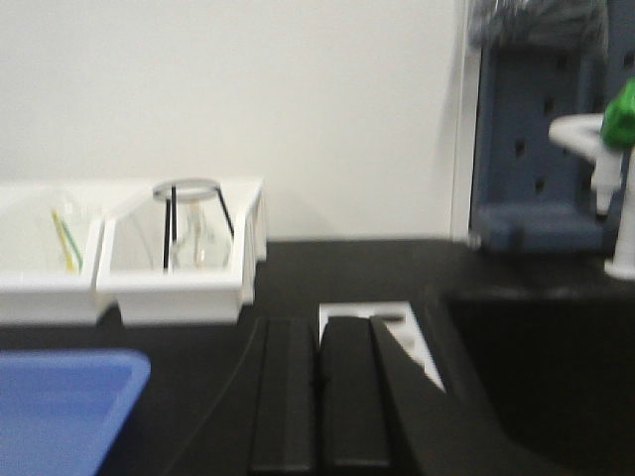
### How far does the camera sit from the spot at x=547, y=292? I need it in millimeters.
It's 589mm away.

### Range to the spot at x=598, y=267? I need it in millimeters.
It's roughly 644mm from the lens.

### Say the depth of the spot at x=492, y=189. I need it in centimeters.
72.9cm from the camera.

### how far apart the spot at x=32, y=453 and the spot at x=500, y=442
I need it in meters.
About 0.406m.

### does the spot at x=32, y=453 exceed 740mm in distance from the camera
Nope

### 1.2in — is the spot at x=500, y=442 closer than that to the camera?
Nope

